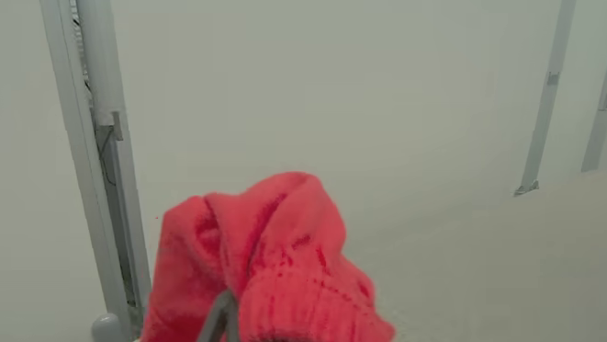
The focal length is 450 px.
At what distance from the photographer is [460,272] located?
1.261 feet

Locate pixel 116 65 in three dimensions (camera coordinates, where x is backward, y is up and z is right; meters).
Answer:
(-0.528, 0.124, -0.221)

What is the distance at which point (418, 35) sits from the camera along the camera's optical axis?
2.692ft

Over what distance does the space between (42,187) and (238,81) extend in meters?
0.289

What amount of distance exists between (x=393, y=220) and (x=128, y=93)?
1.909 ft

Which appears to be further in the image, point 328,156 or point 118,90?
point 328,156

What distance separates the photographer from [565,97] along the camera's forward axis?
1.044 metres

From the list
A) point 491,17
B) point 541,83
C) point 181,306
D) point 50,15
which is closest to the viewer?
point 181,306

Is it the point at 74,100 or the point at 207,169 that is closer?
the point at 74,100

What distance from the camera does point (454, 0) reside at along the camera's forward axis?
848 mm

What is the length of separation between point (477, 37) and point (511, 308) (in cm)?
70.4

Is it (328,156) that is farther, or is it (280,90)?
(328,156)

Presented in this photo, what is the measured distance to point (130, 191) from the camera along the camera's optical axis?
57.1 cm

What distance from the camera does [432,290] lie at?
14.05 inches

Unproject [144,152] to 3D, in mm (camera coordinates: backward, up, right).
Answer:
(-572, 24, -205)

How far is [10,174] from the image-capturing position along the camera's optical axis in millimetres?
468

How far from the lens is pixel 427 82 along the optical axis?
87.3cm

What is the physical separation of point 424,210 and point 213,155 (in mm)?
534

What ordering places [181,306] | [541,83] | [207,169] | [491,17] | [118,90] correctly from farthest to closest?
[541,83]
[491,17]
[207,169]
[118,90]
[181,306]

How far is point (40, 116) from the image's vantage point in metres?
0.479

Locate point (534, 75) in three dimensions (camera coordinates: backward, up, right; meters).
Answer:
(-1.105, 0.205, 0.508)

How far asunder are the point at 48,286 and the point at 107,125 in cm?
21.7

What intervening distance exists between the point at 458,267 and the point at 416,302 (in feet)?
0.225
